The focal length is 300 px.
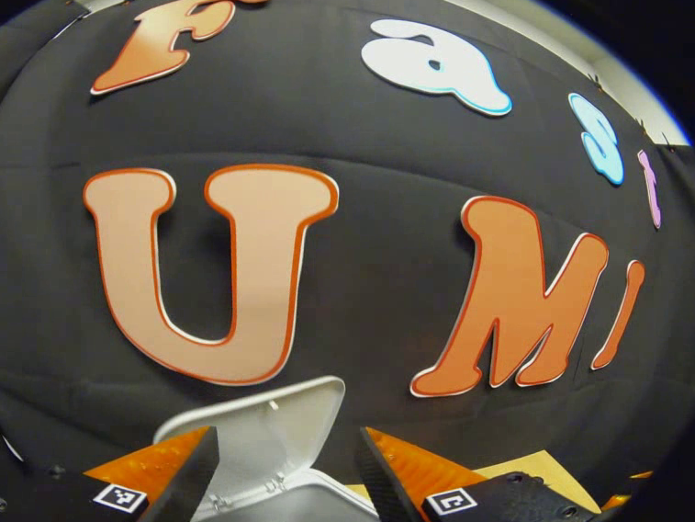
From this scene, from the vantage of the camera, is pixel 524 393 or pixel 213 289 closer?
pixel 213 289

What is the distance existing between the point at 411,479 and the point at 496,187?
35.9cm

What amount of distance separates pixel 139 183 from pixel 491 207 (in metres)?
0.406

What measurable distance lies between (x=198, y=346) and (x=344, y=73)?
415 millimetres

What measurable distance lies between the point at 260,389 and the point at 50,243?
0.373 metres

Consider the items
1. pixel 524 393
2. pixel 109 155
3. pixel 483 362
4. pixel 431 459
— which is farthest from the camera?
pixel 524 393

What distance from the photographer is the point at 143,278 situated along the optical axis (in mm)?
280

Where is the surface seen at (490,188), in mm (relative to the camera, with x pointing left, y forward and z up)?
(-183, 330, 104)

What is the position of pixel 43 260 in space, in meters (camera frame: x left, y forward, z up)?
(0.404, 0.239, 0.017)

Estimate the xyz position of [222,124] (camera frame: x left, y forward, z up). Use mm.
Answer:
(129, 278, 180)

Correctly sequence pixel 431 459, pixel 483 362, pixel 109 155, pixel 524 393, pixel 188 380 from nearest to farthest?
1. pixel 431 459
2. pixel 109 155
3. pixel 188 380
4. pixel 483 362
5. pixel 524 393

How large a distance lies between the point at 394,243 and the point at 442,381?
232mm

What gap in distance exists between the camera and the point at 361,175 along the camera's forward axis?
0.301 metres

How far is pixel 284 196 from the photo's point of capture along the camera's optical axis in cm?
26.2

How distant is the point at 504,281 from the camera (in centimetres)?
34.0

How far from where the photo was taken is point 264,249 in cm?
27.3

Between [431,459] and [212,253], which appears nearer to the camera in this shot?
[431,459]

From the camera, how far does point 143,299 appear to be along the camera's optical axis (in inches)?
11.17

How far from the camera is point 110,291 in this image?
0.899ft

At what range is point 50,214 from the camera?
0.790 ft

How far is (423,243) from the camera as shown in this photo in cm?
32.1

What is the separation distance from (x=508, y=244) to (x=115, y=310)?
0.501 meters

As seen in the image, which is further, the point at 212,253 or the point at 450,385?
the point at 450,385
